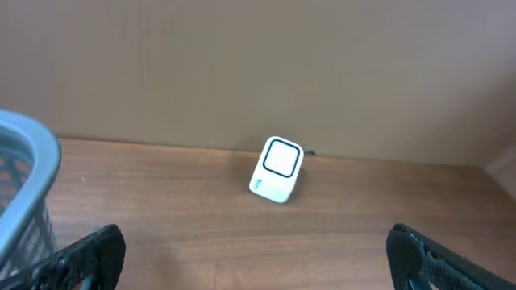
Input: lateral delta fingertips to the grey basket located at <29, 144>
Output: left by 19.9 centimeters
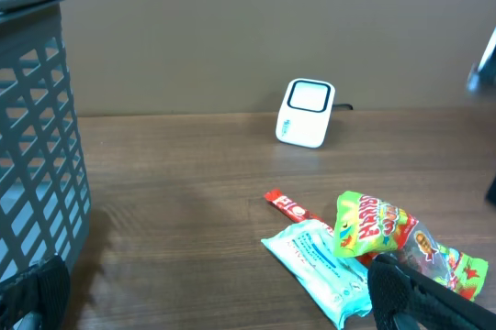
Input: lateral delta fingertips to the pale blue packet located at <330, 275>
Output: right by 11.4 centimeters
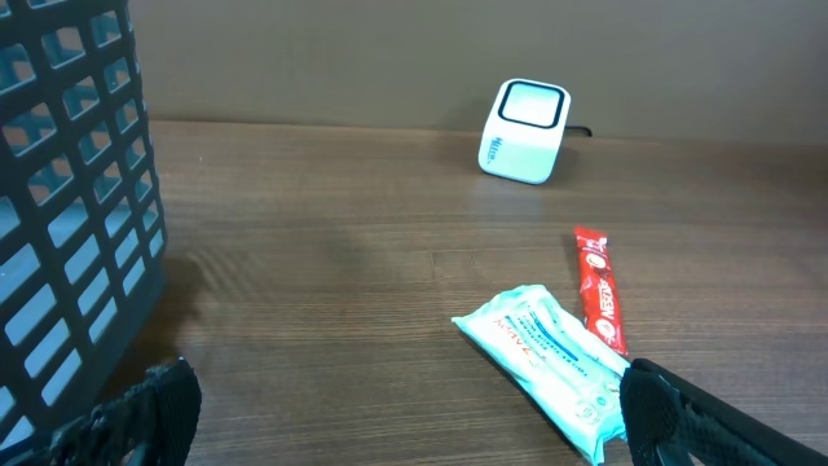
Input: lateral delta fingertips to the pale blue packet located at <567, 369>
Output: right by 9.7 centimeters
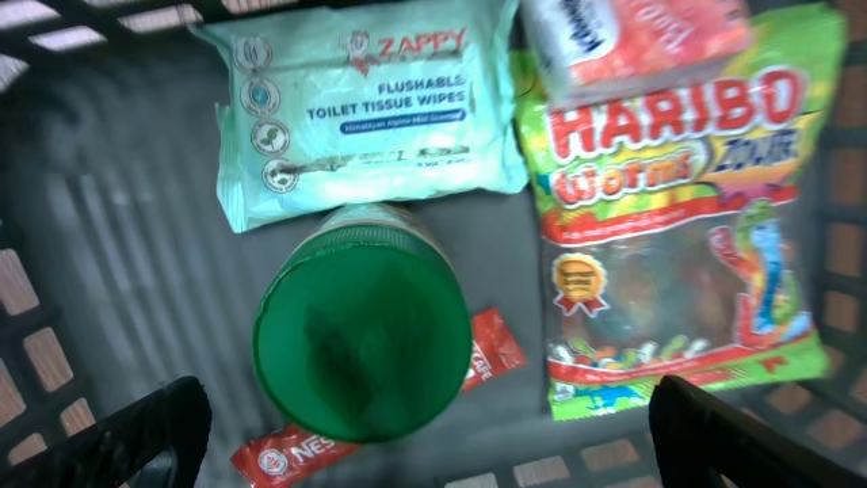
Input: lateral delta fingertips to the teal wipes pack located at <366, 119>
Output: left by 2.6 centimeters
